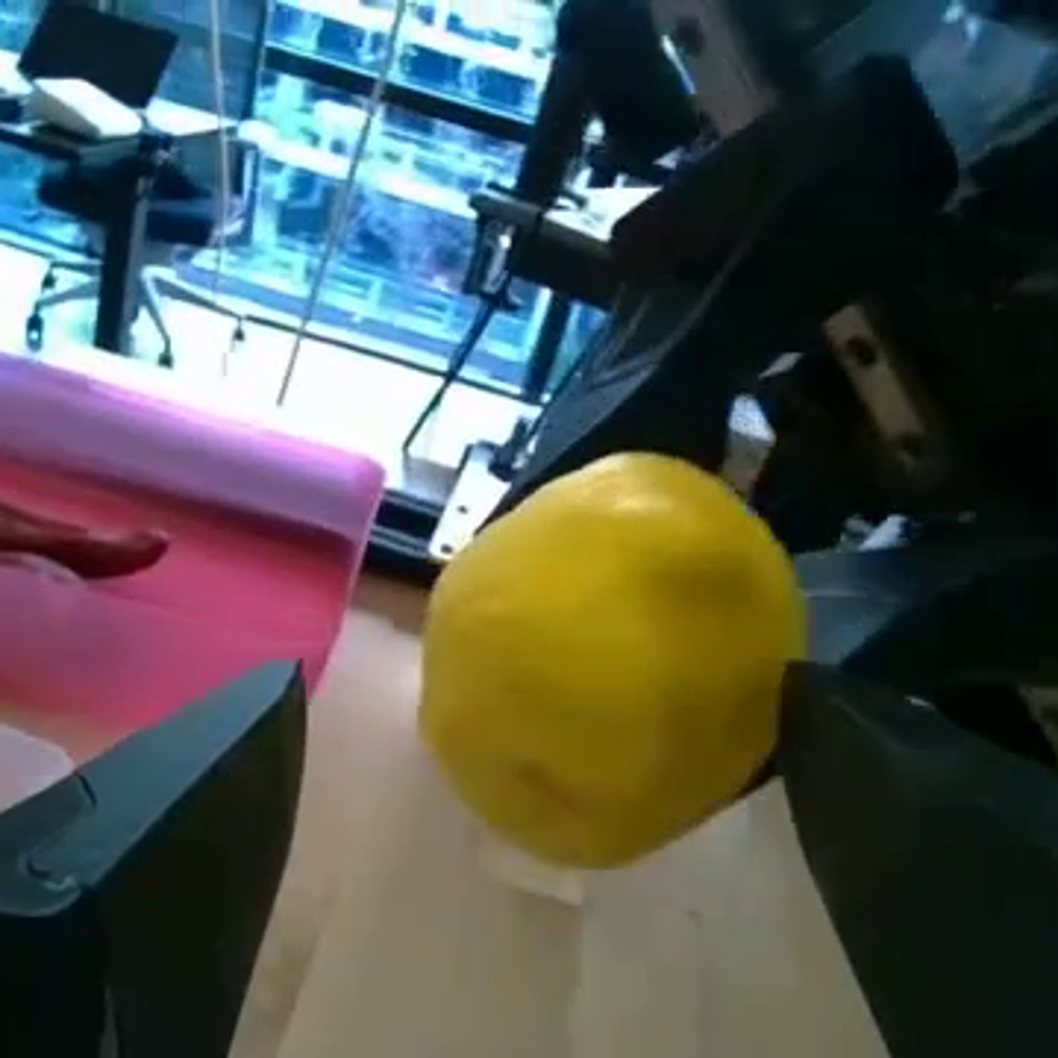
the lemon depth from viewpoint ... 0.11 m
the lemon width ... 0.05 m
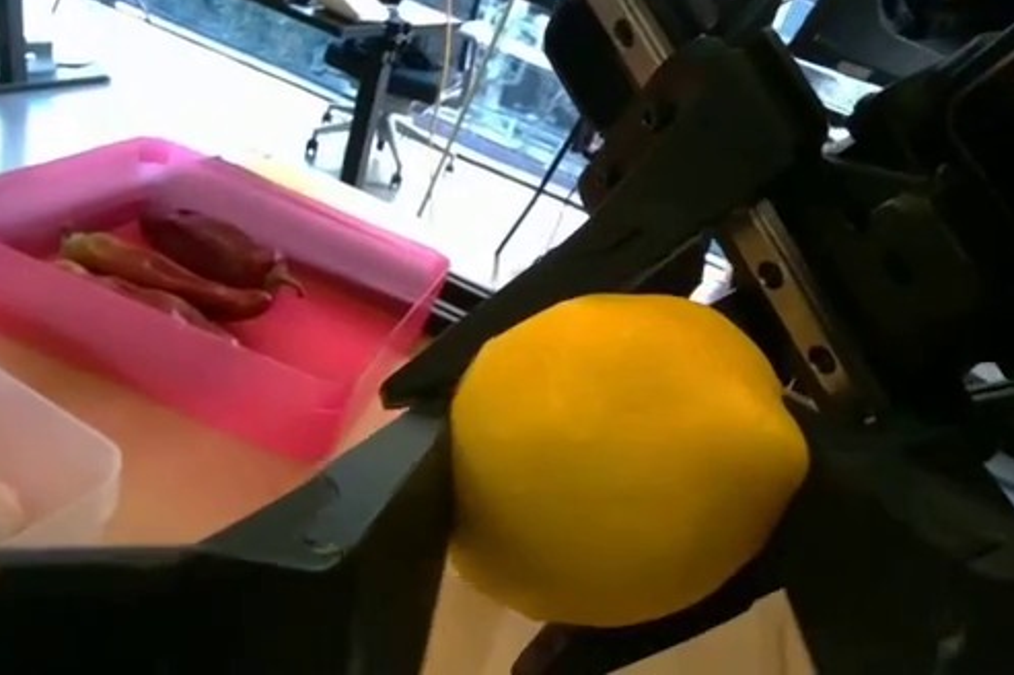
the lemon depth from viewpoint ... 0.08 m
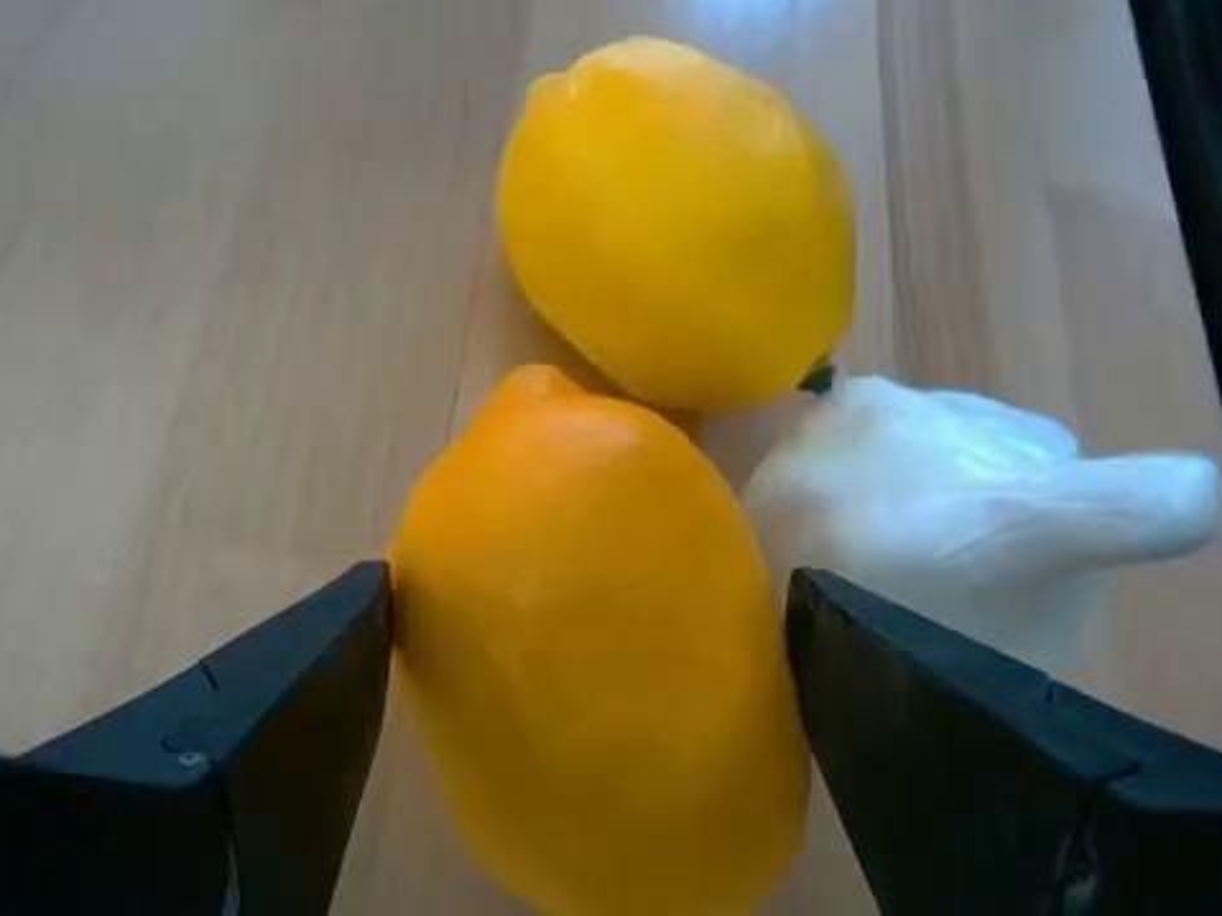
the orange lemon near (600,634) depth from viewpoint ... 0.10 m
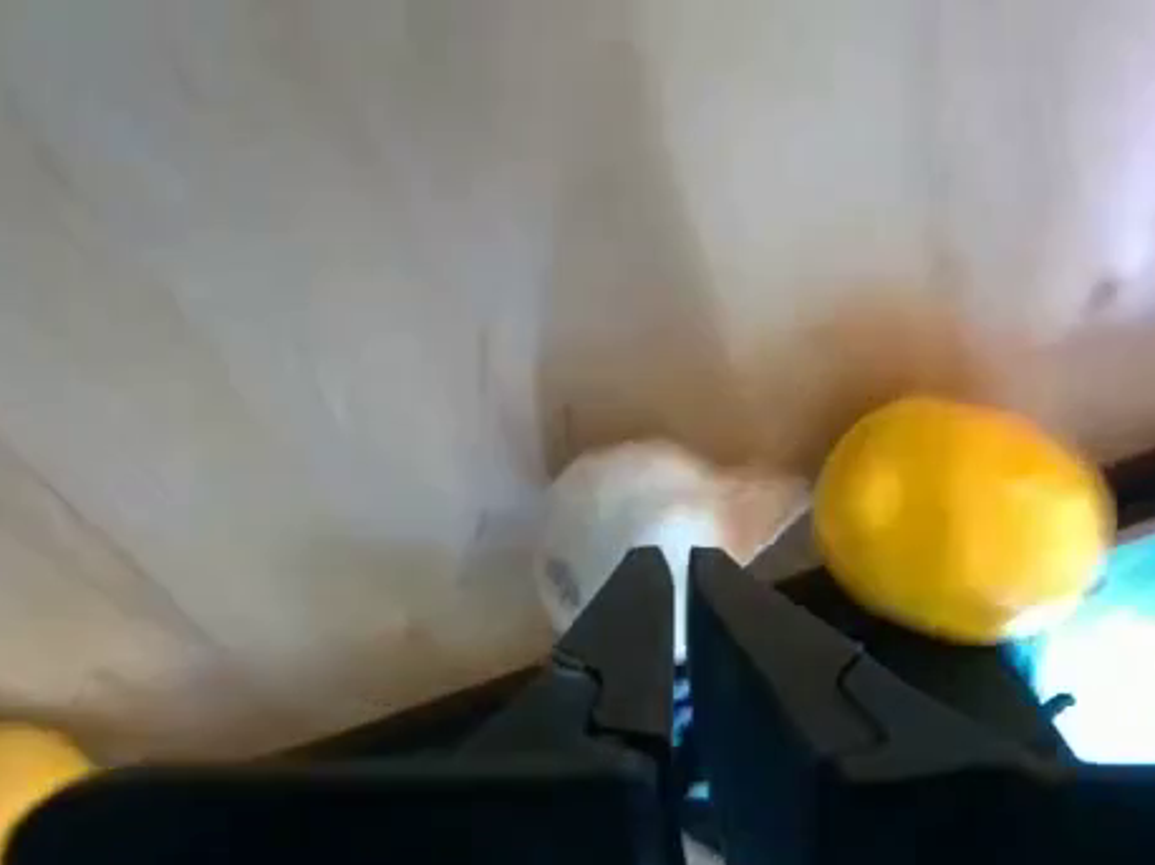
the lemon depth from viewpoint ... 0.16 m
